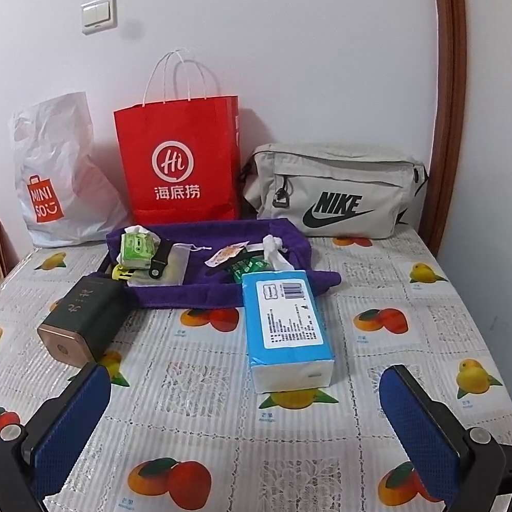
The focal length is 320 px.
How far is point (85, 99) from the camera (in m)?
0.508
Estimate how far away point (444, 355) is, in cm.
36.5
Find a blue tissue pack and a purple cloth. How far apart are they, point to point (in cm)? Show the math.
Blue tissue pack: pixel (289, 350), depth: about 32.4 cm
Purple cloth: pixel (208, 292), depth: about 45.2 cm
Difference in the image plane: about 11.2 cm
Depth difference = 45.2 - 32.4 = 12.8 cm
Total distance = sqrt(difference in the image plane^2 + depth difference^2) = sqrt(11.2^2 + 12.8^2) = 17.0 cm
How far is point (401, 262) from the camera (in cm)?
55.3
